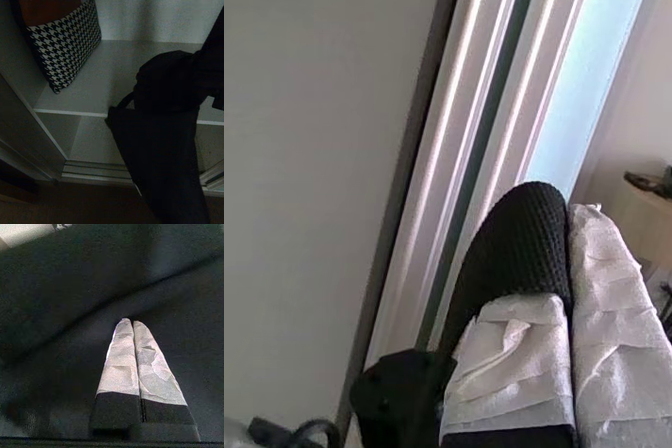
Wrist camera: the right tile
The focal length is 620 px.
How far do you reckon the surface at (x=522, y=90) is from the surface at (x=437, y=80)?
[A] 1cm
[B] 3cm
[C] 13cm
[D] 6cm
D
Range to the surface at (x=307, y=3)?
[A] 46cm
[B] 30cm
A
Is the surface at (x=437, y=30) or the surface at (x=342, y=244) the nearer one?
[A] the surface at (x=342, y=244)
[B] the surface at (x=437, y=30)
B
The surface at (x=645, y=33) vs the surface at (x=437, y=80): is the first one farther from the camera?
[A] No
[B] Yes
B
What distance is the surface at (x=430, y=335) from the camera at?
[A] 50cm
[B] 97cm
A
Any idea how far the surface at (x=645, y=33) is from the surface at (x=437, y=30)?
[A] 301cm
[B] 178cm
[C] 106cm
B
